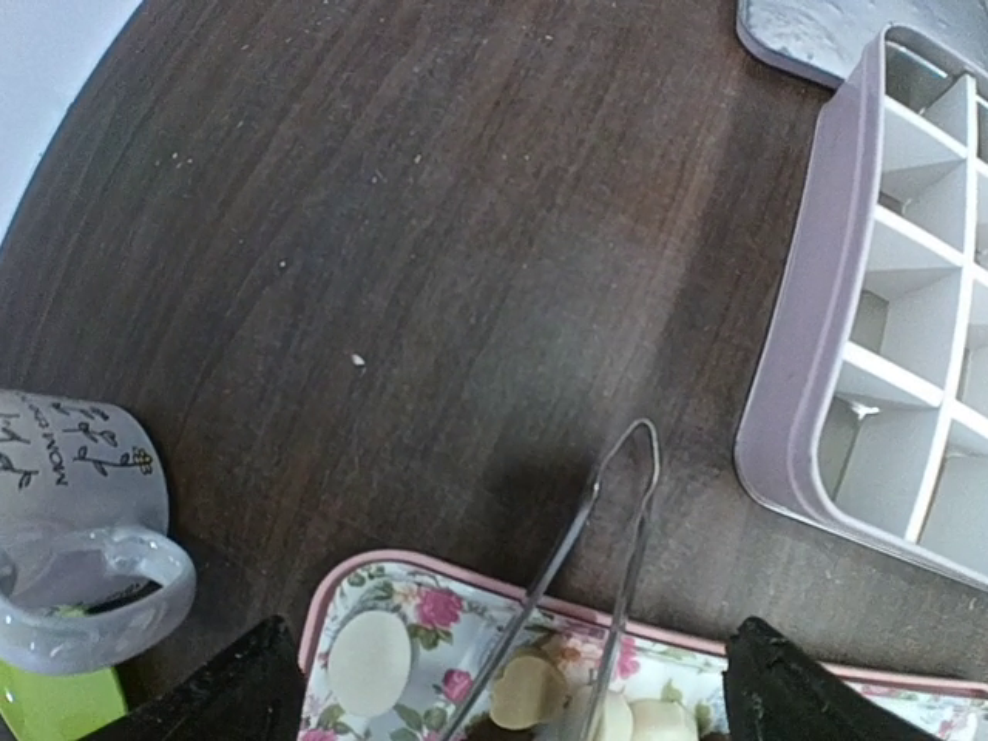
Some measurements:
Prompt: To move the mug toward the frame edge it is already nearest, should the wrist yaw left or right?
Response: right

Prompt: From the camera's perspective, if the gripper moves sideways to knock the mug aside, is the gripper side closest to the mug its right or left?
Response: left

